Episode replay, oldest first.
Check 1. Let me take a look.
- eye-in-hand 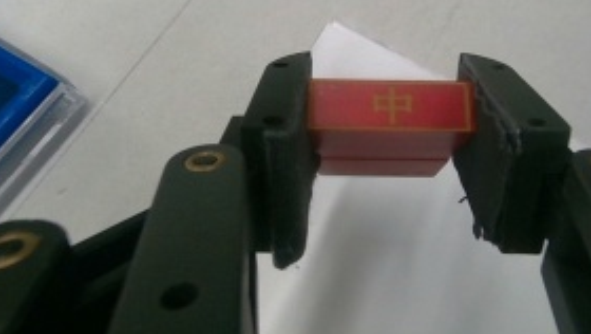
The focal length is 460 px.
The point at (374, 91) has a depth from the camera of 10 cm.
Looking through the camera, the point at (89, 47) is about 17 cm away.
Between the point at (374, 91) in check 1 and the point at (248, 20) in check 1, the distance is 9 cm.
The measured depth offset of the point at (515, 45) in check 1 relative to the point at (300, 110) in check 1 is 8 cm.
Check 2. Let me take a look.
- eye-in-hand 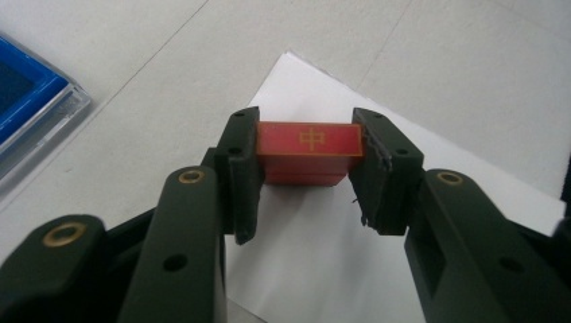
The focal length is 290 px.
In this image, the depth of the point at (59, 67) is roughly 13 cm.
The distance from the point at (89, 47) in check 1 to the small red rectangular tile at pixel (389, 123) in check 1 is 13 cm.
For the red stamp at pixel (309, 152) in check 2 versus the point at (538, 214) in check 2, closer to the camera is the red stamp at pixel (309, 152) in check 2.
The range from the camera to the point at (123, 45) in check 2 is 14 cm.
